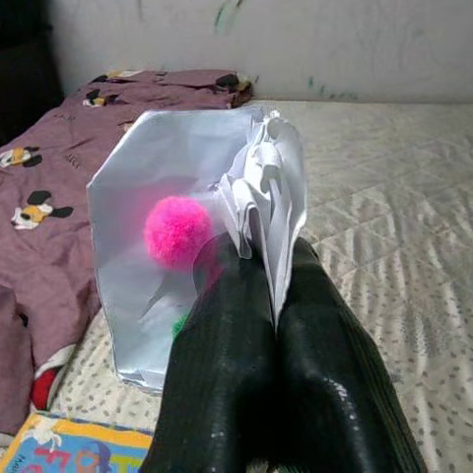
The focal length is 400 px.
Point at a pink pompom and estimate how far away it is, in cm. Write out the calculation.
Position in the image: (175, 230)
Edges: (156, 259), (196, 201)
Size in pixels = √((196 - 156)² + (259 - 201)²) = 70 px
Actual size ≈ 2.0 cm
Distance from the camera = focal length × actual size / size in pixels = 400 × 2.0 / 70 = 11.4 cm
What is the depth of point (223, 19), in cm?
128.9
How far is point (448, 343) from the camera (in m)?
0.53
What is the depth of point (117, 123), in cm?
118.6
